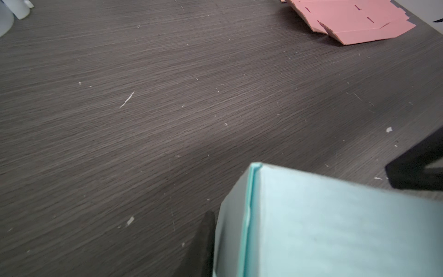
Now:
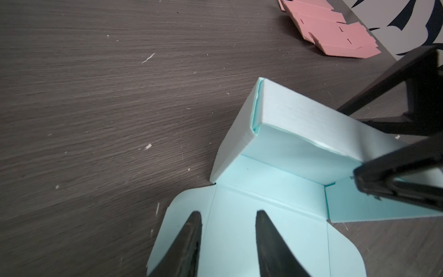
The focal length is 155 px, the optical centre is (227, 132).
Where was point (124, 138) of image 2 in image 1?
[100, 216]
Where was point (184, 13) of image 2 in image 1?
[166, 34]
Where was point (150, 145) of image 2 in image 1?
[132, 218]
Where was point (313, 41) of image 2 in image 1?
[324, 31]
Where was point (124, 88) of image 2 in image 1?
[99, 146]
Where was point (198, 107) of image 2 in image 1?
[190, 151]
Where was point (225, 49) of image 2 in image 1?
[217, 67]
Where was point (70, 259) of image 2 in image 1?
out of view
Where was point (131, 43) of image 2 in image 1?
[107, 85]
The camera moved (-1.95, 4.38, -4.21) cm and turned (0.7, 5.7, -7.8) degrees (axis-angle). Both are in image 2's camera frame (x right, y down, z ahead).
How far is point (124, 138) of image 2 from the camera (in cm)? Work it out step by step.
Match in image 1: (100, 216)
Lens distortion: small, but non-square pixels can throw off triangulation
Depth ≈ 15.6 cm
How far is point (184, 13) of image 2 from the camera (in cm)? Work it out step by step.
Match in image 1: (166, 34)
Lens distortion: small, but non-square pixels can throw off triangulation
Depth ≈ 26.2 cm
